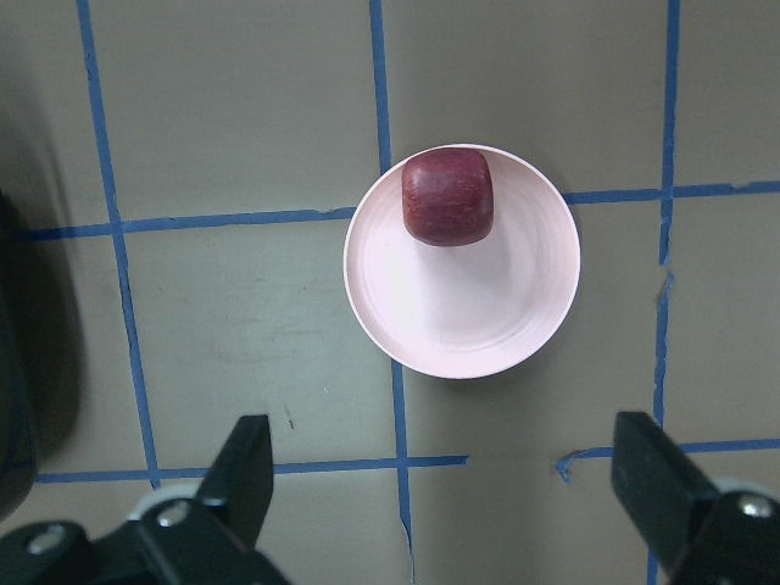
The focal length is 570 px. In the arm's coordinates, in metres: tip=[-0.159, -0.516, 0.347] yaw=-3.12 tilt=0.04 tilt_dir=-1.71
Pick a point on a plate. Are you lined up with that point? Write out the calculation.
Plate: pixel (463, 330)
Spot straight below the gripper: (420, 268)
Gap right in the image ≈ 0.038 m
Gap up in the image ≈ -0.057 m
Image right, in the arm's axes = (cos(yaw), sin(yaw)) = (cos(-3.12), sin(-3.12)) = (-1.000, -0.022)
Image up, in the arm's axes = (-sin(yaw), cos(yaw)) = (0.022, -1.000)
Move = gap right × image right + gap up × image up = 0.038 × (-1.000, -0.022) + (-0.057) × (0.022, -1.000) = (-0.039, 0.056) m
Target = tip + move = (-0.159, -0.516) + (-0.039, 0.056) = (-0.198, -0.460) m
Distance to move = √((-0.039)² + 0.056²) = 0.068 m
Lined up (within 0.02 m)? 0.068 ≥ 0.02, so no
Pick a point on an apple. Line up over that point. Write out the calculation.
Apple: pixel (447, 196)
Spot straight below the gripper: (420, 268)
Gap right in the image ≈ 0.020 m
Gap up in the image ≈ 0.062 m
Image right, in the arm's axes = (cos(yaw), sin(yaw)) = (cos(-3.12), sin(-3.12)) = (-1.000, -0.022)
Image up, in the arm's axes = (-sin(yaw), cos(yaw)) = (0.022, -1.000)
Move = gap right × image right + gap up × image up = 0.020 × (-1.000, -0.022) + 0.062 × (0.022, -1.000) = (-0.019, -0.062) m
Target = tip + move = (-0.159, -0.516) + (-0.019, -0.062) = (-0.178, -0.578) m
Distance to move = √((-0.019)² + (-0.062)²) = 0.065 m
Lined up already (within 0.02 m)? 0.065 ≥ 0.02, so no
